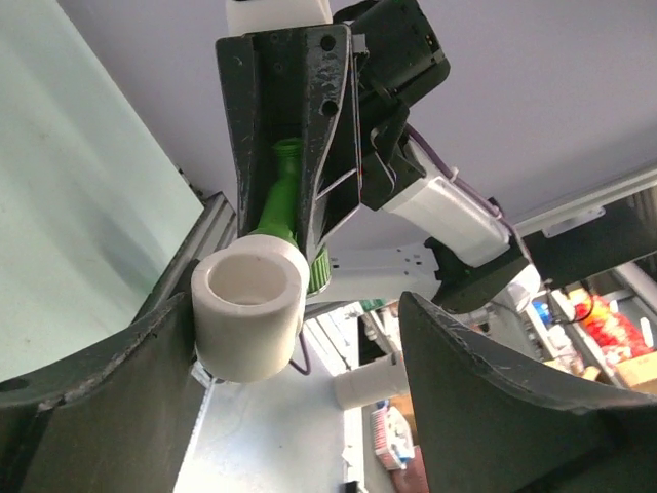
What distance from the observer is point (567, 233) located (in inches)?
36.70

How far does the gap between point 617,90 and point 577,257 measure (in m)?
0.344

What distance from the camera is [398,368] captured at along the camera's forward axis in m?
0.886

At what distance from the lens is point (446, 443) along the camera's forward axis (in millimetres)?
102

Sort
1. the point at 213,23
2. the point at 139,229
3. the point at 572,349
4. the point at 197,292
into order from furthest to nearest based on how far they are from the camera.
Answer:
1. the point at 572,349
2. the point at 213,23
3. the point at 139,229
4. the point at 197,292

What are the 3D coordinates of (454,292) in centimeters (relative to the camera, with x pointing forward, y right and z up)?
(52.8, 14.7, -5.4)

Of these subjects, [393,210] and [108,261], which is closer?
[393,210]

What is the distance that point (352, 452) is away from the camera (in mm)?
888

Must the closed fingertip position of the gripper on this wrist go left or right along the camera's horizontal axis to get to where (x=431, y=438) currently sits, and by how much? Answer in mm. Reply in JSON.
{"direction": "right", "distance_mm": 37}

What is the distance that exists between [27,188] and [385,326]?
1.216 metres

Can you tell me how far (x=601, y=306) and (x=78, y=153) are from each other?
481.4cm

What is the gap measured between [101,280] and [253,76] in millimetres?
335

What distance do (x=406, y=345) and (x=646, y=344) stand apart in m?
4.810

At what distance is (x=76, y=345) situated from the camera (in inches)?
15.76

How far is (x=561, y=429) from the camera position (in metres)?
0.058

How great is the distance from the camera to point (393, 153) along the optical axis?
361 millimetres

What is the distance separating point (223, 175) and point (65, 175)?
0.346 meters

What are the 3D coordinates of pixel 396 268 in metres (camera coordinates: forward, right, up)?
(0.531, 0.080, -0.026)

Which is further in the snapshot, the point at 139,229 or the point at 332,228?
the point at 139,229

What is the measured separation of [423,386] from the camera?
0.119m

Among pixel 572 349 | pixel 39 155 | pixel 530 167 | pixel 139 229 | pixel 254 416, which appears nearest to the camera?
pixel 39 155

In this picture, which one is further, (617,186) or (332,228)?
(617,186)

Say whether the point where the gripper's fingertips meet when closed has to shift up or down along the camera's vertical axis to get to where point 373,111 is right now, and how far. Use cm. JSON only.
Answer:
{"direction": "up", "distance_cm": 12.2}

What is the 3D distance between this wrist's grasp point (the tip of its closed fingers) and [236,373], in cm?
3.1

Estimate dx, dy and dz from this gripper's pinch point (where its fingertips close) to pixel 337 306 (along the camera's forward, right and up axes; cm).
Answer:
(76.8, 2.7, -10.6)

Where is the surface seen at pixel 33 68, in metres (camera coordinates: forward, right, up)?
(0.490, -0.343, 0.207)

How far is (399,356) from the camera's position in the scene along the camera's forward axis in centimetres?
89.9
